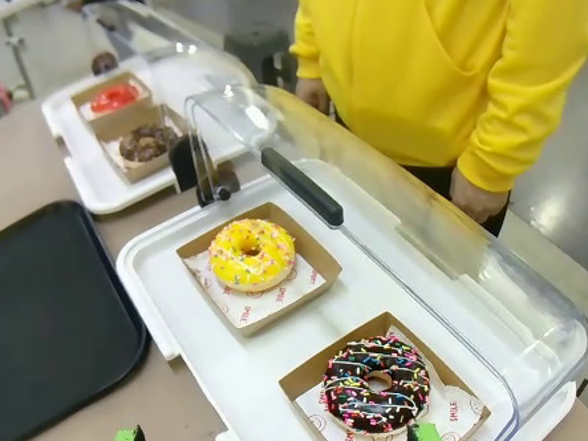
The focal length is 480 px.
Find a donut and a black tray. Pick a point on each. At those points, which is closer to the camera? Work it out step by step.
Donut: at (367, 411), depth ≈ 38.5 cm
Black tray: at (43, 331), depth ≈ 50.4 cm
Compare the depths: 38.5 < 50.4
Closer to the camera: donut
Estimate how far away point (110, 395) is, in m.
0.449
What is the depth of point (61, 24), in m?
2.795
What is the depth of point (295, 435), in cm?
41.1
